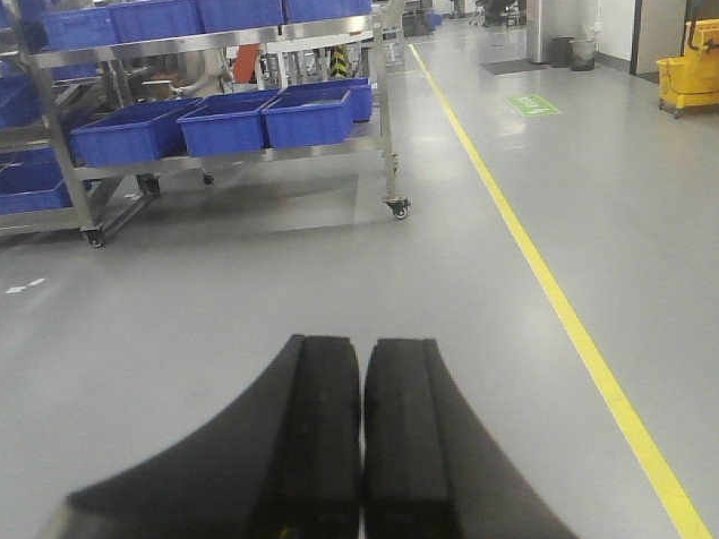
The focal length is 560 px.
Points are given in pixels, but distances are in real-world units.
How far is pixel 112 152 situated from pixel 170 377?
3.748ft

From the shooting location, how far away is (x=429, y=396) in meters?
0.098

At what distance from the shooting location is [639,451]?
1.299 meters

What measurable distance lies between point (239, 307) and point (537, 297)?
41.75 inches

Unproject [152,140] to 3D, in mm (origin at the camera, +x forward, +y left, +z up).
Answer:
(2365, 883, 548)

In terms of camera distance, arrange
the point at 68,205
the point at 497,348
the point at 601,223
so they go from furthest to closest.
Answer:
the point at 68,205 > the point at 601,223 > the point at 497,348

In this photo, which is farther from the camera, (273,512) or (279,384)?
(279,384)

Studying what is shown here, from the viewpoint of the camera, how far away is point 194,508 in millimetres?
66

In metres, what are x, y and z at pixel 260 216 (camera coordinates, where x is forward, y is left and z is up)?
(2.808, 0.496, 0.265)

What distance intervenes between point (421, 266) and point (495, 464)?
2.153 meters

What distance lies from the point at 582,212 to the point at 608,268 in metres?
0.528

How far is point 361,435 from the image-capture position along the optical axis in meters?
0.094

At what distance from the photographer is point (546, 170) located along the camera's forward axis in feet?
9.939

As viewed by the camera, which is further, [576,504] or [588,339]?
[588,339]

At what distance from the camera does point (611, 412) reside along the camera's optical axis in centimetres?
140.9

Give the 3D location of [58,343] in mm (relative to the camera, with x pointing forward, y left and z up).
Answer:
(2001, 1069, -263)

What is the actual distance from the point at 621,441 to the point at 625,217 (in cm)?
133.0

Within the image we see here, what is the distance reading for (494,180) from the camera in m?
2.936

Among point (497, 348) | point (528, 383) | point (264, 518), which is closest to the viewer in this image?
point (264, 518)

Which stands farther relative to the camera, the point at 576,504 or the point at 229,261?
the point at 229,261

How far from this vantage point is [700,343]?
1594mm

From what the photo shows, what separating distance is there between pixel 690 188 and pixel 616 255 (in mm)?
792

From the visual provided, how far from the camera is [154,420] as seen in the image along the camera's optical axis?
1.572 metres
